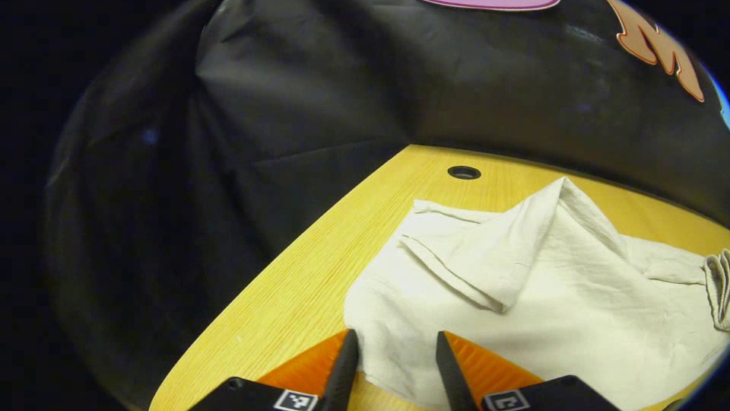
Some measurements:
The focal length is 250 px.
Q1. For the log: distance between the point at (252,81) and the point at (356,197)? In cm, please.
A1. ~35.9 cm.

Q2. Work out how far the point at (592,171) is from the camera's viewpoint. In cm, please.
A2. ~30.5 cm.

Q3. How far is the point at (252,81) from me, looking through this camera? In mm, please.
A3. ~386 mm.

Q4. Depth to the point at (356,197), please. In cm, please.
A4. ~30.2 cm.

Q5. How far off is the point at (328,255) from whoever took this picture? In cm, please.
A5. ~20.1 cm.

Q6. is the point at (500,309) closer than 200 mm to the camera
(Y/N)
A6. Y.

